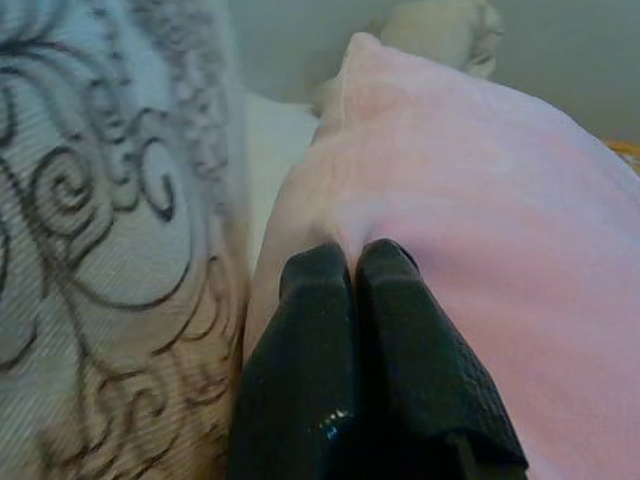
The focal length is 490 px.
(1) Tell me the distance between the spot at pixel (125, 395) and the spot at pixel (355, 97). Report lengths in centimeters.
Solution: About 13.3 centimeters
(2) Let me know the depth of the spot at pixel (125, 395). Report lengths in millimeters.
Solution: About 93 millimeters
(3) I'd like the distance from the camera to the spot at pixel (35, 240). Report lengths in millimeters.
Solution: About 77 millimeters
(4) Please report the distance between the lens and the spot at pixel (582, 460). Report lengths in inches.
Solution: About 3.3 inches
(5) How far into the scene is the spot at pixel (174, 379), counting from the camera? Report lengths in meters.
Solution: About 0.107 meters
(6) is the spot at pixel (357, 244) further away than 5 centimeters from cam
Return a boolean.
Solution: True
